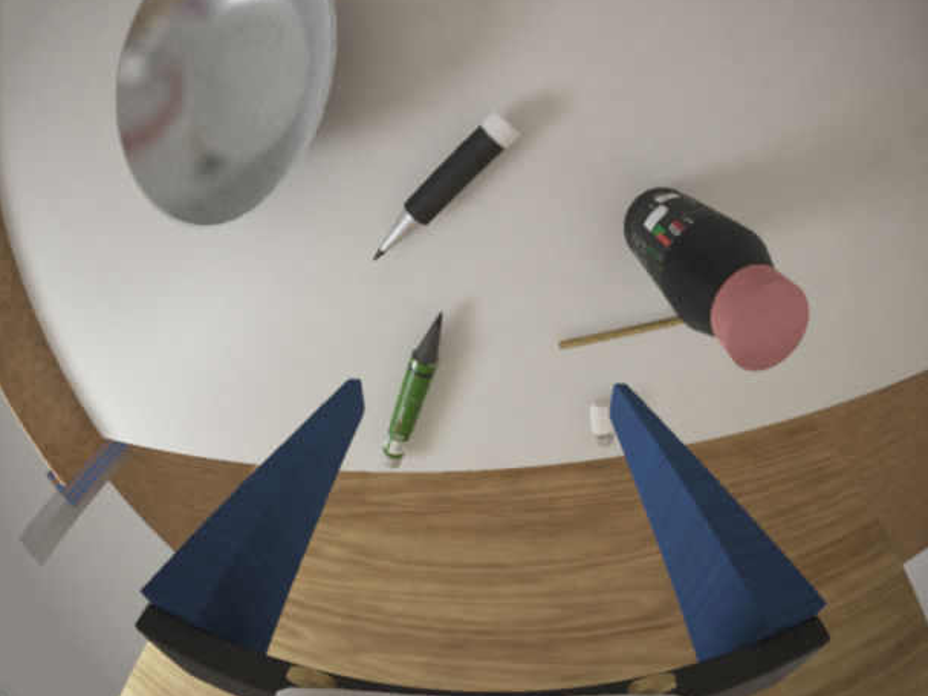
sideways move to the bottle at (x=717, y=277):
right 0.071 m
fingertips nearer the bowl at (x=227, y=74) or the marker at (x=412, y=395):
the marker
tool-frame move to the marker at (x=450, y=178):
left 0.018 m, up 0.070 m, forward 0.082 m
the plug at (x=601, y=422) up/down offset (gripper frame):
down 0.080 m
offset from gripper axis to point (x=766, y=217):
right 0.162 m, up 0.059 m
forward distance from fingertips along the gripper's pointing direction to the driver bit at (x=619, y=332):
0.098 m
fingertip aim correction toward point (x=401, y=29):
left 0.045 m, up 0.152 m
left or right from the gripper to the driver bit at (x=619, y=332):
right
